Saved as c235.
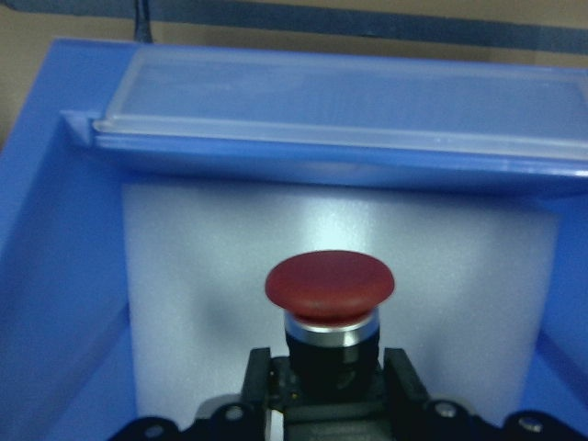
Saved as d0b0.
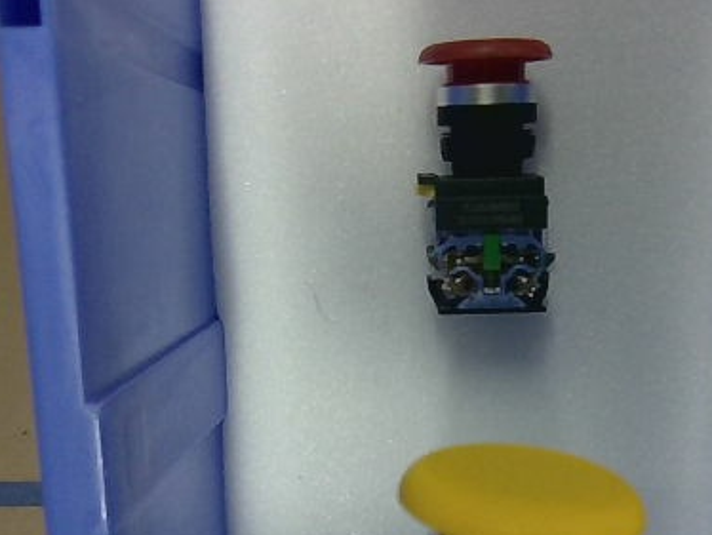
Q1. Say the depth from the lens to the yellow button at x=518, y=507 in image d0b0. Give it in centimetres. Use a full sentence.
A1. The distance between the lens and the yellow button at x=518, y=507 in image d0b0 is 14.1 centimetres.

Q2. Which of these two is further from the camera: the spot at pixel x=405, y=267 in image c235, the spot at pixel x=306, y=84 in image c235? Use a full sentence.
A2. Of the spot at pixel x=405, y=267 in image c235 and the spot at pixel x=306, y=84 in image c235, the camera is farther from the spot at pixel x=405, y=267 in image c235.

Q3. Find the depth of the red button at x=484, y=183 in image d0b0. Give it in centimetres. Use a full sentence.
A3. The z-distance from the camera to the red button at x=484, y=183 in image d0b0 is 25.1 centimetres.

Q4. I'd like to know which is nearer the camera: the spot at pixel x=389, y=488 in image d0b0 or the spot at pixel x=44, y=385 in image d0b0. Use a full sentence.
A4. In the comparison between the spot at pixel x=389, y=488 in image d0b0 and the spot at pixel x=44, y=385 in image d0b0, the closer to the camera is the spot at pixel x=44, y=385 in image d0b0.

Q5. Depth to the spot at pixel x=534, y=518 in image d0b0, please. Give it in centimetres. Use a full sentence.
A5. The camera's distance to the spot at pixel x=534, y=518 in image d0b0 comes out to 13.8 centimetres.

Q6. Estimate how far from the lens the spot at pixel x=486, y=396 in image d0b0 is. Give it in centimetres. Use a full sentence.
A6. From where the picture was taken, the spot at pixel x=486, y=396 in image d0b0 is about 28.9 centimetres away.

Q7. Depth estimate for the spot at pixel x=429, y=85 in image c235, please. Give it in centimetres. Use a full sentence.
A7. The depth of the spot at pixel x=429, y=85 in image c235 is 13.6 centimetres.

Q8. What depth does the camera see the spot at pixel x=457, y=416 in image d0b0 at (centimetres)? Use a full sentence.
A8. The camera's distance to the spot at pixel x=457, y=416 in image d0b0 comes out to 29.0 centimetres.

